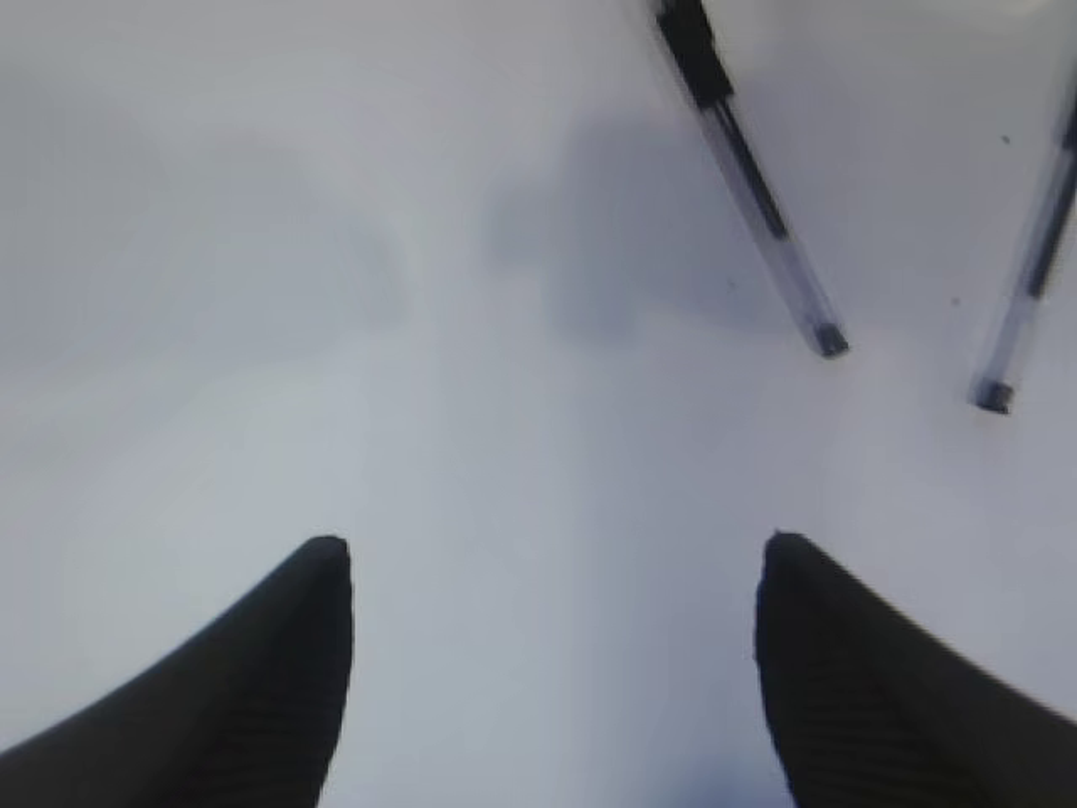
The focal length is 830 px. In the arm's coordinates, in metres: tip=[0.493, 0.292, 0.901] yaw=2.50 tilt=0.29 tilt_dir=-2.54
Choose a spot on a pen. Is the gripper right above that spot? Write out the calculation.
Pen: pixel (685, 29)
Spot straight below the gripper: (507, 444)
Gap right in the picture ≈ 0.048 m
Gap up in the picture ≈ 0.118 m
Picture right, in the arm's axes = (cos(yaw), sin(yaw)) = (cos(2.50), sin(2.50)) = (-0.801, 0.598)
Picture up, in the arm's axes = (-sin(yaw), cos(yaw)) = (-0.598, -0.801)
Move = gap right × picture right + gap up × picture up = 0.048 × (-0.801, 0.598) + 0.118 × (-0.598, -0.801) = (-0.109, -0.066) m
Target = tip + move = (0.493, 0.292) + (-0.109, -0.066) = (0.384, 0.226) m
Length of the move = √((-0.109)² + (-0.066)²) = 0.127 m
Lined up (within 0.02 m)? 0.127 ≥ 0.02, so no
